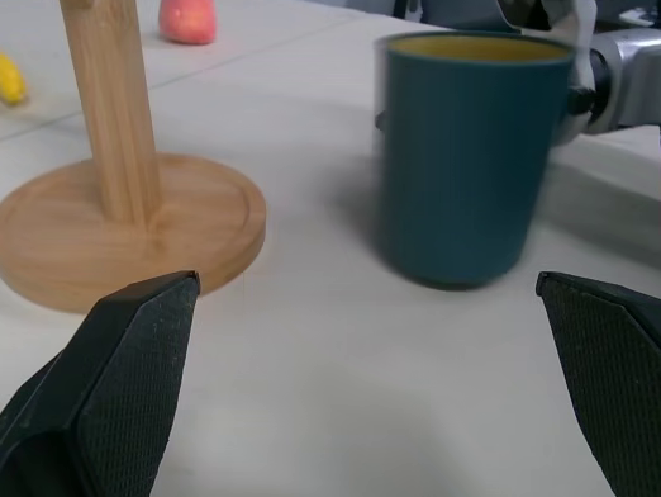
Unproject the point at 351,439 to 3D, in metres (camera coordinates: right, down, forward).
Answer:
(0.007, 0.061, 0.160)

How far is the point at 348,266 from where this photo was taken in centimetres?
24.0

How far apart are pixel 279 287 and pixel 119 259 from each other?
0.228 feet

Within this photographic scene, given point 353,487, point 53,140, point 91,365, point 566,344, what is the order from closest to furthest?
1. point 91,365
2. point 566,344
3. point 353,487
4. point 53,140

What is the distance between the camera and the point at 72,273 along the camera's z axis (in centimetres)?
20.3

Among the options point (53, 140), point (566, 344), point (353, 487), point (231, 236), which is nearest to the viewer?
point (566, 344)

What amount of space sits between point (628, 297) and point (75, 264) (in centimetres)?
20.1

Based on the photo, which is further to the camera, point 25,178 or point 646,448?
point 25,178

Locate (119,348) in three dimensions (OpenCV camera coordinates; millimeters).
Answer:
(-28, 13, 66)

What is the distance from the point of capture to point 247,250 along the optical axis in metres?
0.23

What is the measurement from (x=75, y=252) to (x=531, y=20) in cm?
26.1

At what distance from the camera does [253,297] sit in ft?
0.72

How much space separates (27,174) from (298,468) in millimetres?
239

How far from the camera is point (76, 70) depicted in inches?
7.73

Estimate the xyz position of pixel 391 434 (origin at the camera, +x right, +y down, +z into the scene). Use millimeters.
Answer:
(20, 61, 163)

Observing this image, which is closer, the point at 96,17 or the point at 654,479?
the point at 654,479

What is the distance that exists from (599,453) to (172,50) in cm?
52.7

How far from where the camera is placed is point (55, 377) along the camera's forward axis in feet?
0.20

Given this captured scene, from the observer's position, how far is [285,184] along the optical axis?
300 millimetres

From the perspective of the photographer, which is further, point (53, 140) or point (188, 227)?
point (53, 140)

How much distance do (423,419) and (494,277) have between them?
8.8 centimetres

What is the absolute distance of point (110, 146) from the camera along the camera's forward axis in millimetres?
213

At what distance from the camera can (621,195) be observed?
32.5 cm
